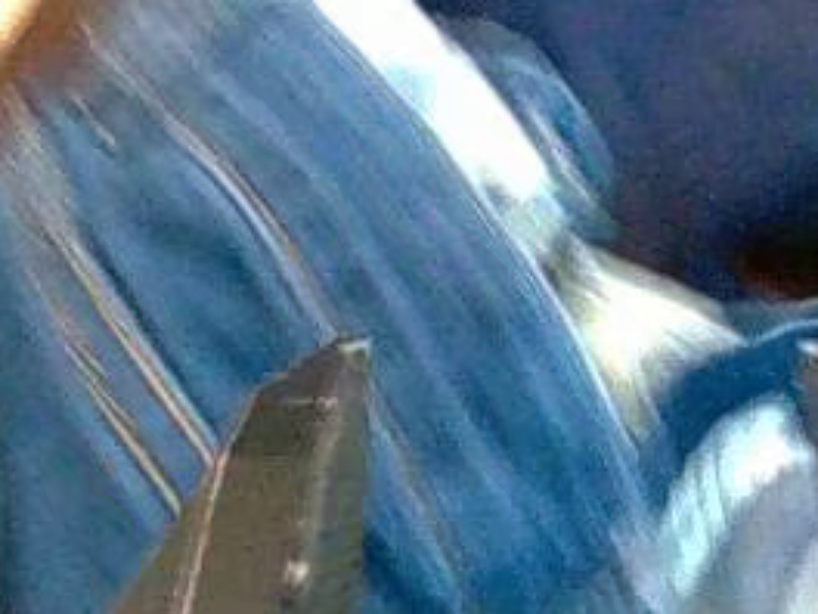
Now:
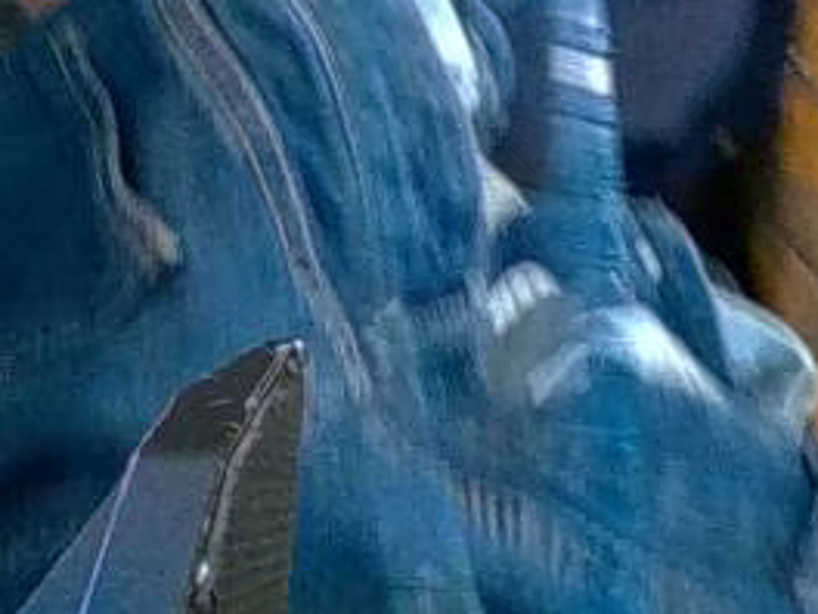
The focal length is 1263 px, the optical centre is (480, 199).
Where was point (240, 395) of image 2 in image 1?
on the gripper
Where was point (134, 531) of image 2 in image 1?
on the gripper
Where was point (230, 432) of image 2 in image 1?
on the gripper
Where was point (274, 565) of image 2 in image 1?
on the gripper
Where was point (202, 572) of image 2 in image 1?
on the gripper
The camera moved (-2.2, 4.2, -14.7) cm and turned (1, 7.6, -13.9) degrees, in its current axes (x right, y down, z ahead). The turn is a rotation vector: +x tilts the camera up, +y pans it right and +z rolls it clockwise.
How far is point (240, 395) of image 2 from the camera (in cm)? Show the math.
Same point in image 1: it moves with the camera, so can't triangulate
Estimated depth ≈ 9.9 cm
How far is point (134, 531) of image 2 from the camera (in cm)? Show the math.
Same point in image 1: it moves with the camera, so can't triangulate
Estimated depth ≈ 8.5 cm
